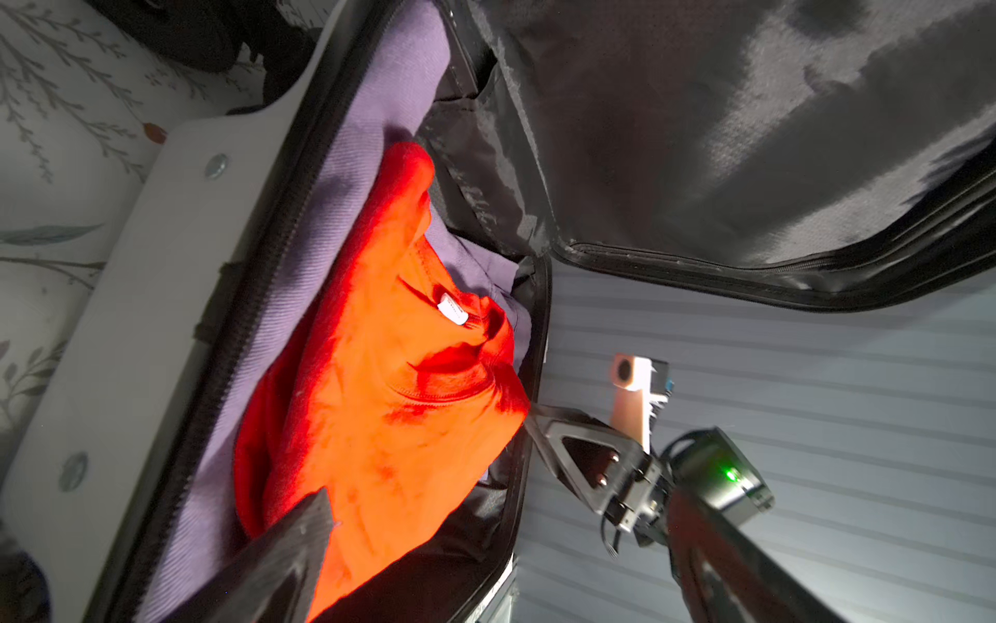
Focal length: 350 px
**Question:** Give me the fingertip distance to the shirt @ (388, 388).
**Answer:** approx. 142 millimeters

